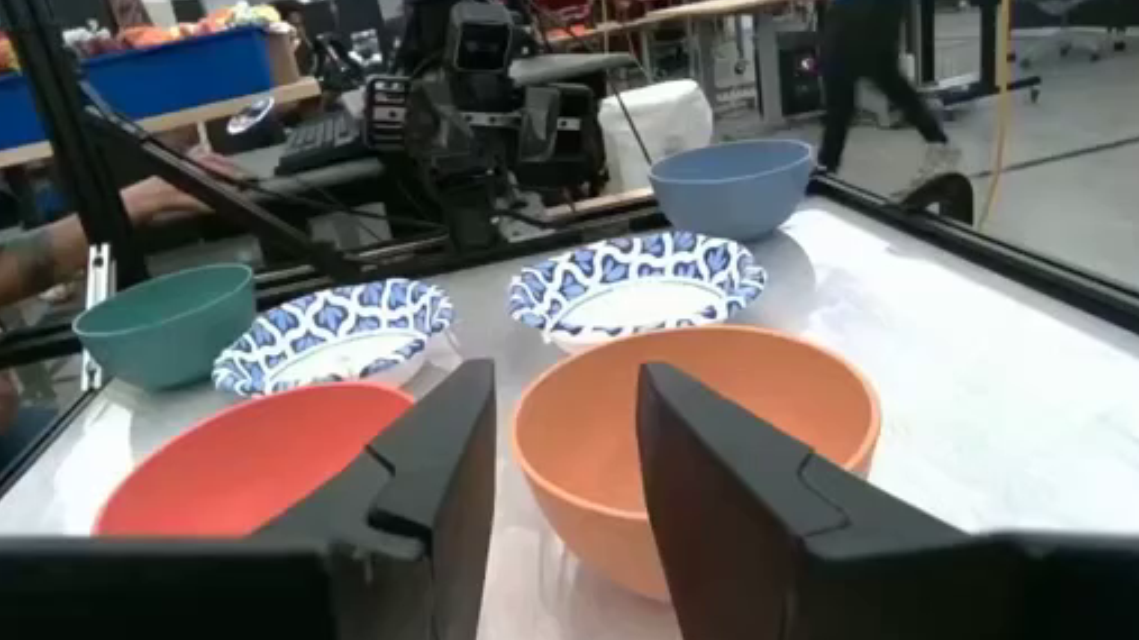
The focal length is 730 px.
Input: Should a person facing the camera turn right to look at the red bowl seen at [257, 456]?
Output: Yes.
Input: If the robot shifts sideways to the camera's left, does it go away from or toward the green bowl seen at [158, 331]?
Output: Toward.
